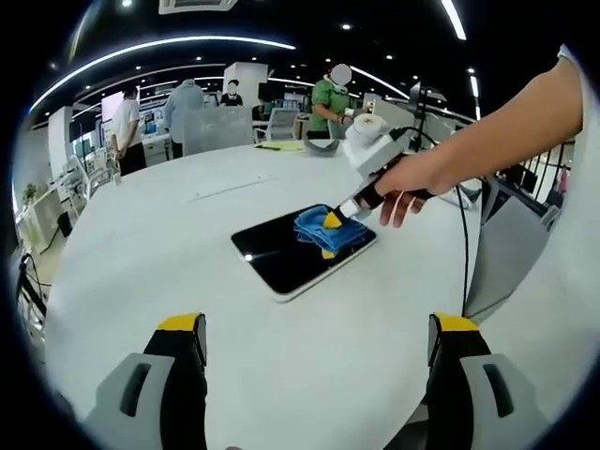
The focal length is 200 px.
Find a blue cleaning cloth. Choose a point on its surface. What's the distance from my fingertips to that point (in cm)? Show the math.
Where the fingertips would meet: at (307, 306), depth: about 12.4 cm
Blue cleaning cloth: at (309, 227), depth: about 34.6 cm
Ahead = object depth - fingertip depth = 34.6 - 12.4 = 22.2 cm
Right of the fingertips: about 0.0 cm
Down from the fingertips: about -5.4 cm
Straight-line distance = sqrt(ahead^2 + right^2 + down^2) = sqrt(22.2^2 + 0.0^2 + (-5.4)^2) = 22.8 cm
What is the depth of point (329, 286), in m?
0.263
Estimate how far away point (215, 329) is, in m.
0.187
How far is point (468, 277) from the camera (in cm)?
28.4
